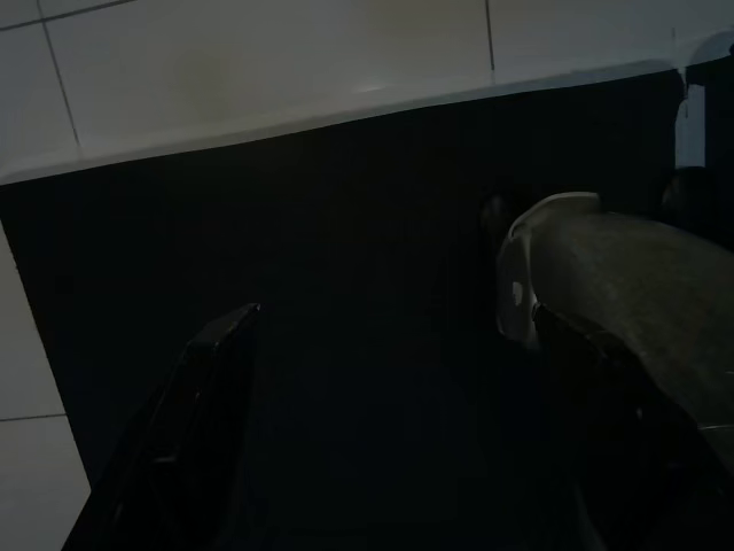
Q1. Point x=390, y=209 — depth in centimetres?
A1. 63.6 cm

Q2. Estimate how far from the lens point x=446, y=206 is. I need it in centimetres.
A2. 62.5 cm

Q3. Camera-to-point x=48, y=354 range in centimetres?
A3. 79.1 cm

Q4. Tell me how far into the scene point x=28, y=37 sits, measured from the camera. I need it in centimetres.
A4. 65.8 cm

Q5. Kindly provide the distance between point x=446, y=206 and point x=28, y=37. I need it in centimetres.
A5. 63.3 cm

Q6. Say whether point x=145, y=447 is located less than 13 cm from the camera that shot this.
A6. Yes

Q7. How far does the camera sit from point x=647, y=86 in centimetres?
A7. 56.2 cm

